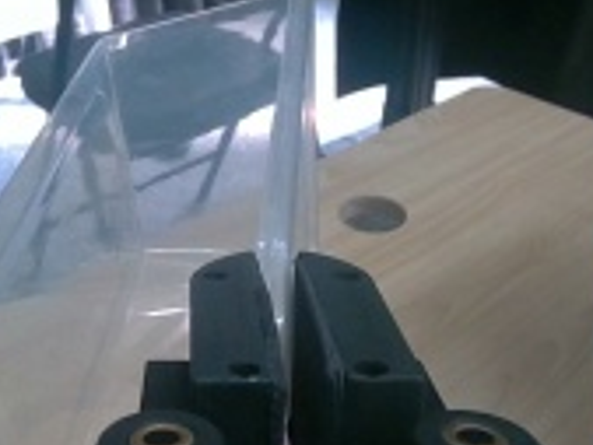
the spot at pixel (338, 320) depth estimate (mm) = 90
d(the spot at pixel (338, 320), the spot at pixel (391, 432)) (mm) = 16
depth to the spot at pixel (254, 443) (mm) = 79
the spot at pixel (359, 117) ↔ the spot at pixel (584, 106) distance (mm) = 520
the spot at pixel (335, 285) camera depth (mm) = 100
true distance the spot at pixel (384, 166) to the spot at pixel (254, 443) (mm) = 572
